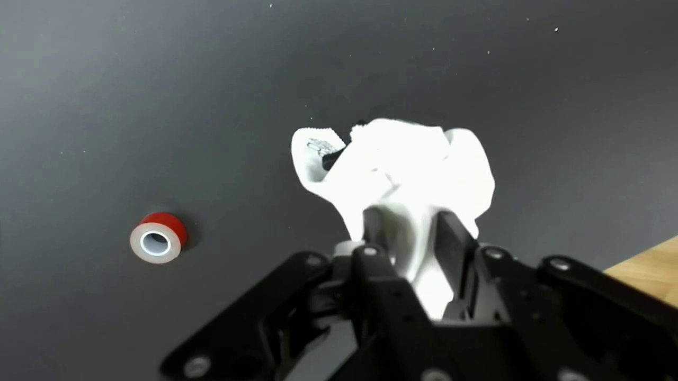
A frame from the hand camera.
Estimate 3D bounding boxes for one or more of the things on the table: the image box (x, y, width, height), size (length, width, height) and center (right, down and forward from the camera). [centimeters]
- red tape roll: [130, 213, 58, 51]; [5.5, 4.9, 2.5]; [-19.6, 5.0, 43.0] cm

